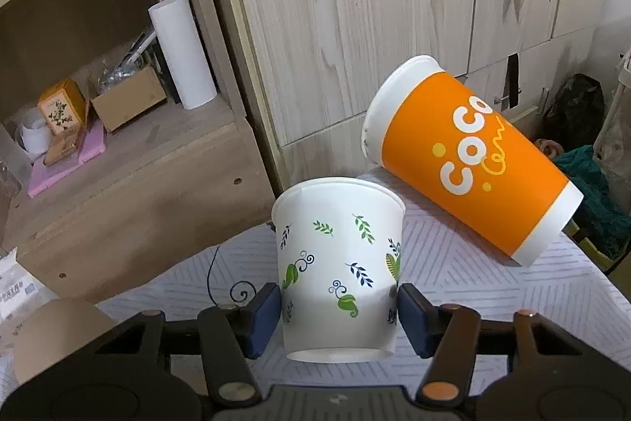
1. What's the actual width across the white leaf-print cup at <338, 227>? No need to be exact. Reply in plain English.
Best guess: 55 mm.
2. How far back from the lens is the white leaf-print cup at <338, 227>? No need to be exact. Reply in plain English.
148 mm from the camera.
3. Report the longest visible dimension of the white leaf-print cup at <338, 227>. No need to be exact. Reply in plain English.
I make the white leaf-print cup at <338, 227> about 84 mm.
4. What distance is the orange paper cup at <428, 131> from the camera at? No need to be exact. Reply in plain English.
It's roughly 190 mm from the lens.
